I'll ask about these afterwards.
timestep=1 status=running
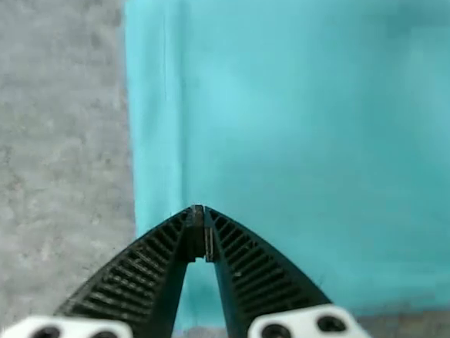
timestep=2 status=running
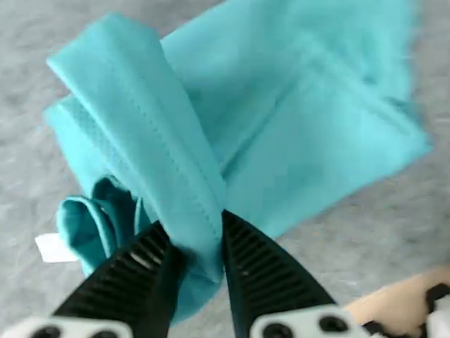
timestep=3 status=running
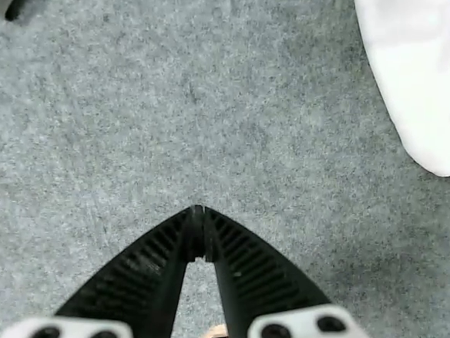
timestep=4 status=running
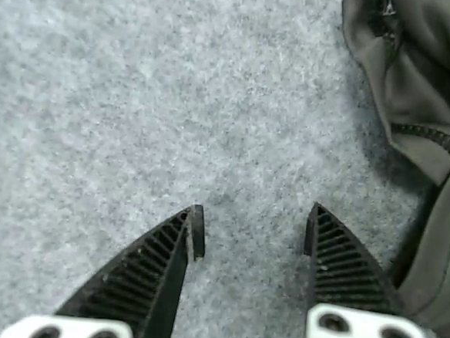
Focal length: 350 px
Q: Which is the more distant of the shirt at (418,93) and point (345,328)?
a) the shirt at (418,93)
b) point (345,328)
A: a)
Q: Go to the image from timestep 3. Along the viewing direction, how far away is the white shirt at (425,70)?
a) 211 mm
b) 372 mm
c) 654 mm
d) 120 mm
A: a)
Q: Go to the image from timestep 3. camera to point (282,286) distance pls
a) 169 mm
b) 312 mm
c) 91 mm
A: c)
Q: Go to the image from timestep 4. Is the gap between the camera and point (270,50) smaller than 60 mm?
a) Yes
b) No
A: b)
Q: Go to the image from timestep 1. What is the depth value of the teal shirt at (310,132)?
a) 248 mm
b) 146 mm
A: b)
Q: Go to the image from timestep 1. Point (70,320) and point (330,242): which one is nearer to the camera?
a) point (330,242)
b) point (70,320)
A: b)
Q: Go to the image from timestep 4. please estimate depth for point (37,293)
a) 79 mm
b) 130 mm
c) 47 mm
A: b)
